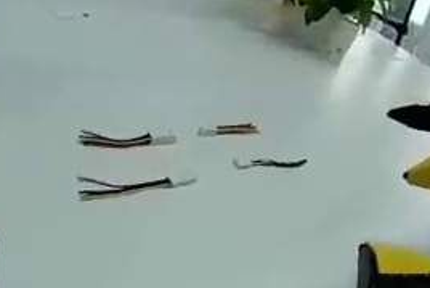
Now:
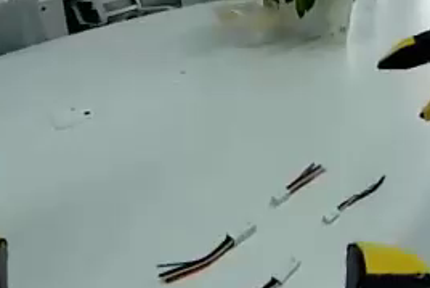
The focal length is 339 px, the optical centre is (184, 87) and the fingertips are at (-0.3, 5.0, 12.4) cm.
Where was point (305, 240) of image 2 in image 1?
[210, 167]
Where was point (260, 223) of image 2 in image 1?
[181, 138]
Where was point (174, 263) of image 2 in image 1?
[95, 133]
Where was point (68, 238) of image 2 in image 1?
[21, 90]
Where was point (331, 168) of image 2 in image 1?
[264, 133]
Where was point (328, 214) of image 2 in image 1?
[240, 161]
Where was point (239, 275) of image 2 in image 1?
[141, 165]
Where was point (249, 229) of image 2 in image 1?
[169, 136]
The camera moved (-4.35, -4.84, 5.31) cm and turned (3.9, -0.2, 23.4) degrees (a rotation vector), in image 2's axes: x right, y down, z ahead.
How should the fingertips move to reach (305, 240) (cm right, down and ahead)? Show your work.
Match in image 1: (210, 167)
Lens distortion: too large to triangulate
Estimated depth ~ 24.9 cm
Right of the camera ~ 10.1 cm
Down from the camera ~ 12.7 cm
From the fingertips = (right, down, depth) - fingertips = (10.1, 12.7, 24.9) - (-0.3, 5.0, 12.4) = (10.4, 7.7, 12.5) cm
Between the fingers? no
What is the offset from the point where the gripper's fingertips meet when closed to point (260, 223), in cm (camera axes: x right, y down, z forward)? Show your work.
Match in image 1: (181, 138)
Lens distortion: too large to triangulate
Estimated depth ~ 27.7 cm
Right of the camera ~ 6.7 cm
Down from the camera ~ 12.0 cm
From the fingertips = (right, down, depth) - fingertips = (6.7, 12.0, 27.7) - (-0.3, 5.0, 12.4) = (7.0, 7.0, 15.3) cm
Between the fingers? no
